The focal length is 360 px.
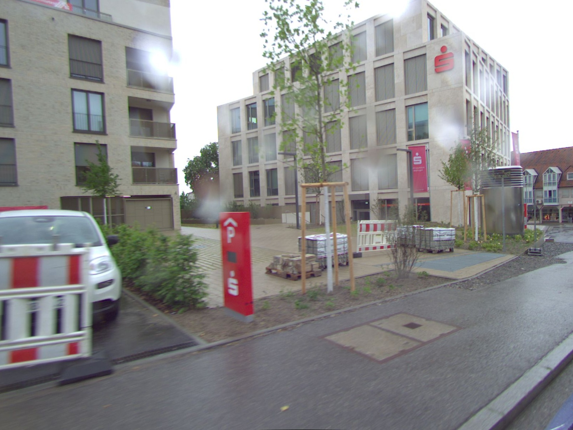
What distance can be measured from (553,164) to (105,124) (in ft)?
231

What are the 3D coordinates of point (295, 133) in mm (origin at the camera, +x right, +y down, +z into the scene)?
(186, -1607, 7267)

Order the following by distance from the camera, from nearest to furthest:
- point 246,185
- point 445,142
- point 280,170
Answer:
point 445,142 < point 280,170 < point 246,185

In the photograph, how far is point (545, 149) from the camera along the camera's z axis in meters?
66.4

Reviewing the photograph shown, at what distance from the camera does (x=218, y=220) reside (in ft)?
97.0

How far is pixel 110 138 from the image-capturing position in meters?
21.3

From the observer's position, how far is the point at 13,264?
122 inches

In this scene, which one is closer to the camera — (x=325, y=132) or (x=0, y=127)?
(x=325, y=132)

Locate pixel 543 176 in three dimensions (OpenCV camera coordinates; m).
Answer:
(47.76, -6.91, 63.62)

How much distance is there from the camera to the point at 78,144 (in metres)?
20.6

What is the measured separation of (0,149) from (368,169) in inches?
1009

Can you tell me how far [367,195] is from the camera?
1240 inches

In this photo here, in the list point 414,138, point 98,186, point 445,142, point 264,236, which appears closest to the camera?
point 264,236

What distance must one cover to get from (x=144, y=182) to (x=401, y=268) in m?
19.0

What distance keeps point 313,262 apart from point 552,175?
234 feet

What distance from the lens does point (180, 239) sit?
559 centimetres

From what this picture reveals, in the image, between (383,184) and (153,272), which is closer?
(153,272)

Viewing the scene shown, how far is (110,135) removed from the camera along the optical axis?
2130cm

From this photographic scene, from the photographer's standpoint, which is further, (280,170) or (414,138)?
(280,170)

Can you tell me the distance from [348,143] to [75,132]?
21.6 m

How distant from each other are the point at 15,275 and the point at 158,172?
76.0 feet

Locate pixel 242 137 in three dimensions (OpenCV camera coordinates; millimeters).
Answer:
(-5084, -8739, 41877)

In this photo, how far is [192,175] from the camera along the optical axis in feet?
261
